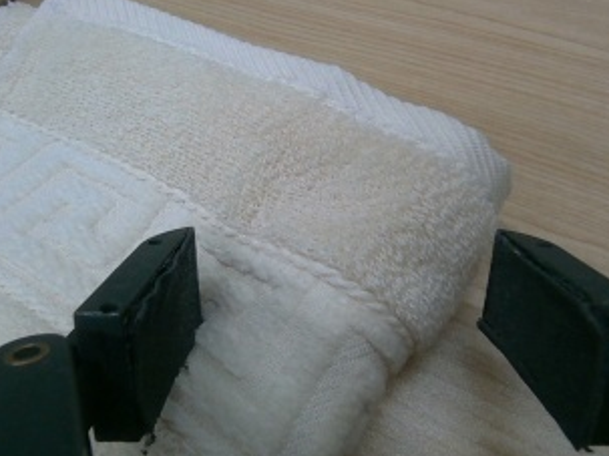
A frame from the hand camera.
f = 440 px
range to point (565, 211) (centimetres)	12.7
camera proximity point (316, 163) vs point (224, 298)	point (224, 298)
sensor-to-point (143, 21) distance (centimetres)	13.7
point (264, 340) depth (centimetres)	8.0
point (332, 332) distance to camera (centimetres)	7.7
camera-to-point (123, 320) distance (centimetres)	6.1
